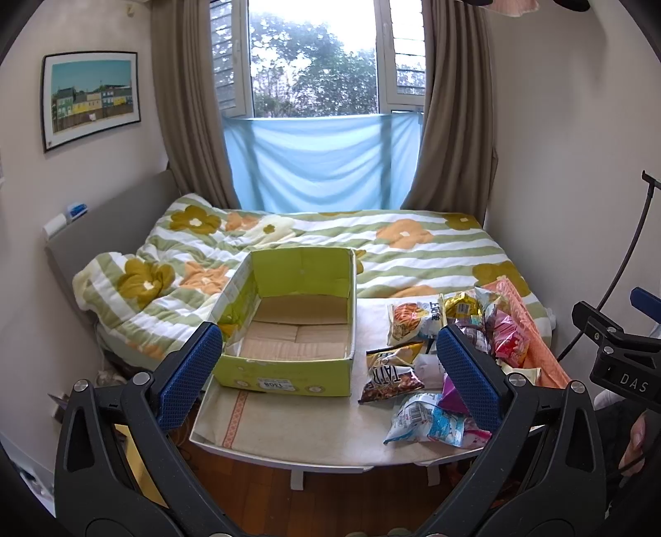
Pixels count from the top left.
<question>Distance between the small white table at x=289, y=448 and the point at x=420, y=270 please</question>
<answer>86.7 centimeters</answer>
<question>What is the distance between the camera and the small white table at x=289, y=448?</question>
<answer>32.0 centimeters</answer>
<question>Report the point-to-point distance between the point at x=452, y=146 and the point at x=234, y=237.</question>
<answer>146.9 centimeters</answer>
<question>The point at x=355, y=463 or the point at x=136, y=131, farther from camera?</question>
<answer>the point at x=136, y=131</answer>
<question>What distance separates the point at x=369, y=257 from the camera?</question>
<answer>114.8 centimeters</answer>
